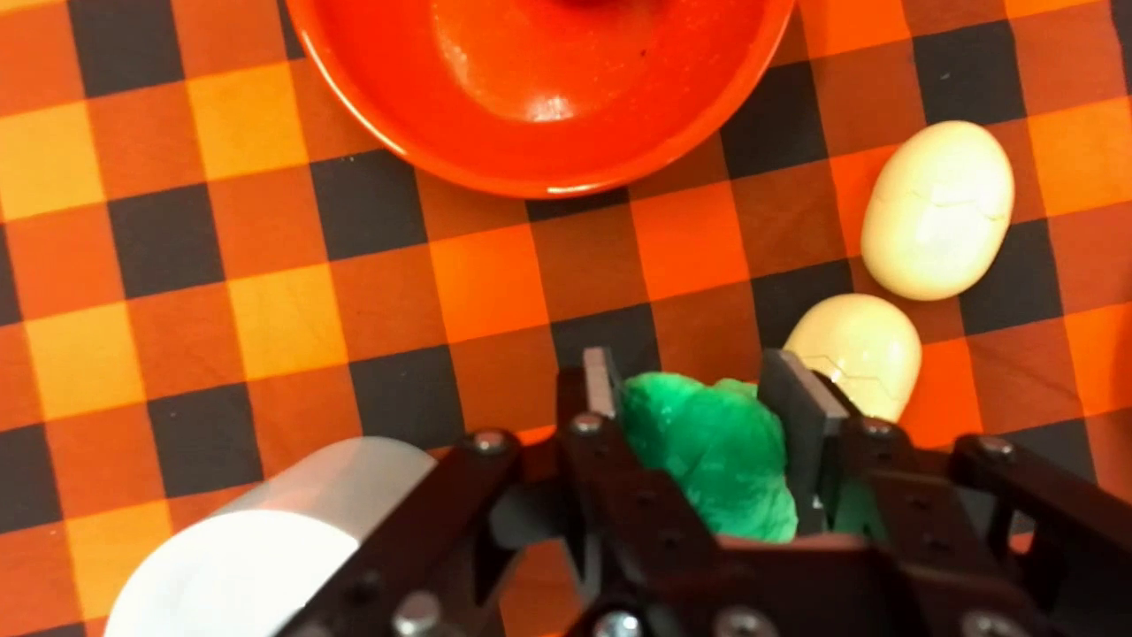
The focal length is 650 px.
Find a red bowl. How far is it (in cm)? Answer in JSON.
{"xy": [540, 98], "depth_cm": 25.2}
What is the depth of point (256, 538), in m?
0.157
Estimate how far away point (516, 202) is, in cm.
25.4
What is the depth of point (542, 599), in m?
0.256
